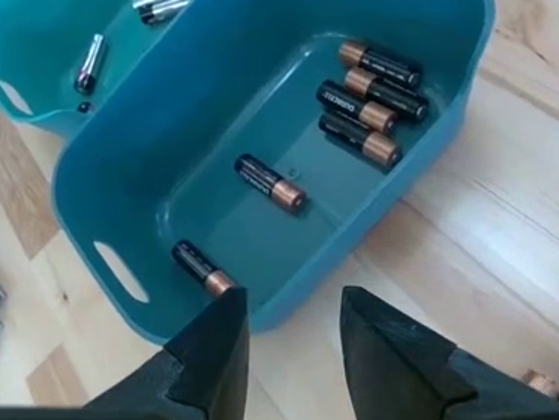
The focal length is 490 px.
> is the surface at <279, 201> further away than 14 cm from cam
yes
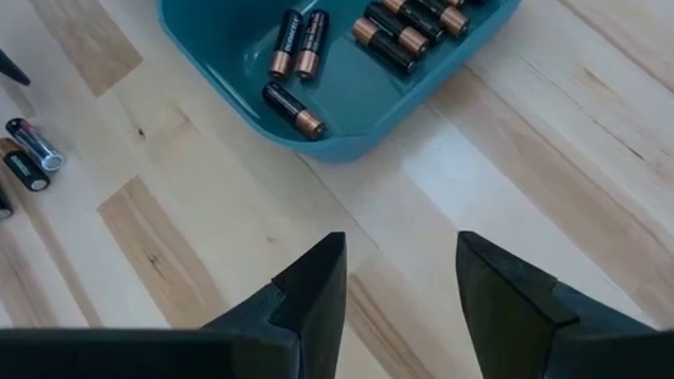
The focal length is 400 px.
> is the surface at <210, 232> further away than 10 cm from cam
yes
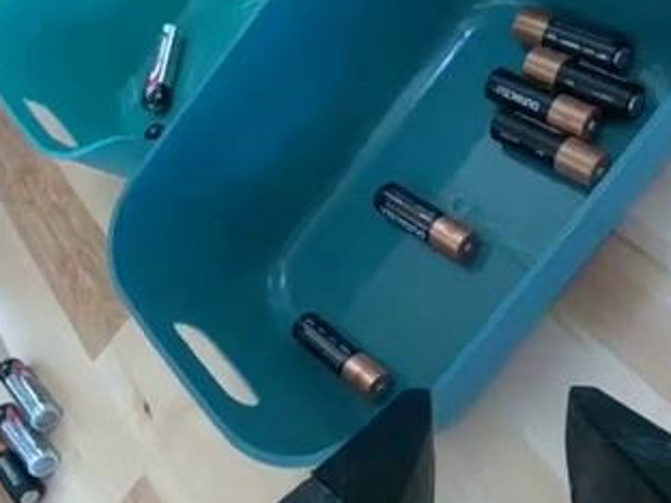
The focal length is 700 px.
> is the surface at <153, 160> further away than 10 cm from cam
yes
